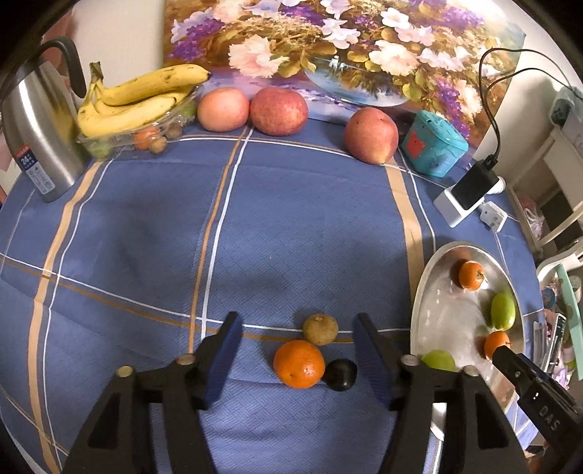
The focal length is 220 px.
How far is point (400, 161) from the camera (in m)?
0.301
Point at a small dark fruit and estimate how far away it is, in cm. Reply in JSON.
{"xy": [339, 376], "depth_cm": 14.9}
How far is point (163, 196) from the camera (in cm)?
20.9
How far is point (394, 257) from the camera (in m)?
0.216
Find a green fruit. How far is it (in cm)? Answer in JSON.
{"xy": [440, 359], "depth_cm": 14.4}
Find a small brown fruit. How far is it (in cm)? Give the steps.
Position in the image: (320, 328)
Endpoints: (304, 321), (335, 337)
Span in the image = √((335 − 304)² + (337 − 321)²) = 35 px
Real span ≈ 2.7 cm
Depth = focal length × real span / span in the image = 220 × 2.7 / 35 = 17.0 cm
